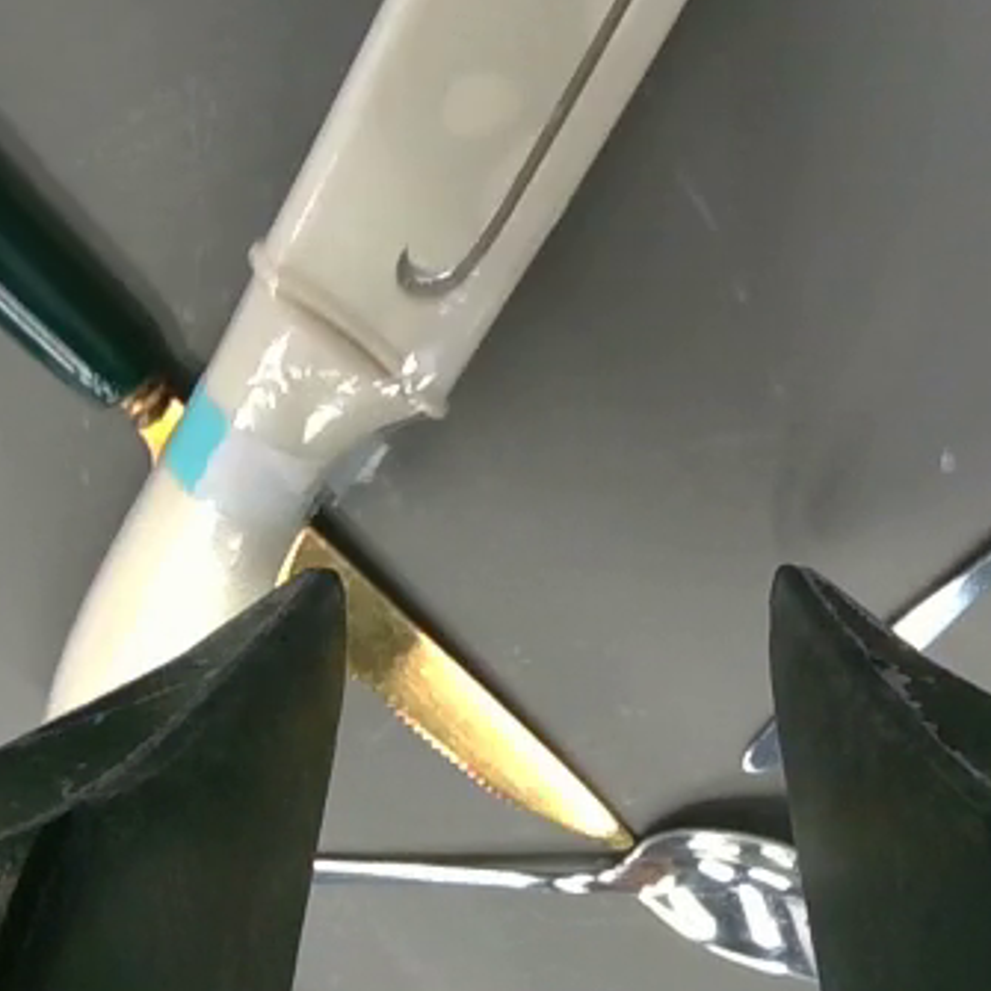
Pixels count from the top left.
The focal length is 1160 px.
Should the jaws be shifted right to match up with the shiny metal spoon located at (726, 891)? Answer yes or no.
Yes.

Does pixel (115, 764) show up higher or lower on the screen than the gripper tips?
Lower.

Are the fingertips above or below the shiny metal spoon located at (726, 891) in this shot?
Above.

